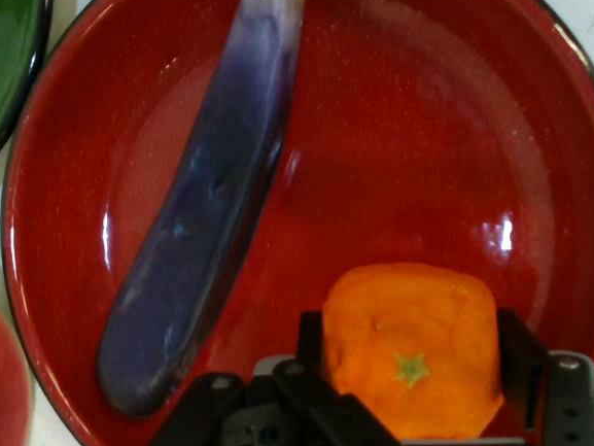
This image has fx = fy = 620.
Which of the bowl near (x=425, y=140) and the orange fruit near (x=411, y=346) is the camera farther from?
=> The bowl
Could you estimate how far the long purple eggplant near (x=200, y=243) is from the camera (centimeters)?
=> 24.0 cm
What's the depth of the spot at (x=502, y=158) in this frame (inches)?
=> 10.1 in
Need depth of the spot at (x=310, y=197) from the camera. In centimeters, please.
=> 27.3 cm
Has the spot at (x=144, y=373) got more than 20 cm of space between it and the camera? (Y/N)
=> Y
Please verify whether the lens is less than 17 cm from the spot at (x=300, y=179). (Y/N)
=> N
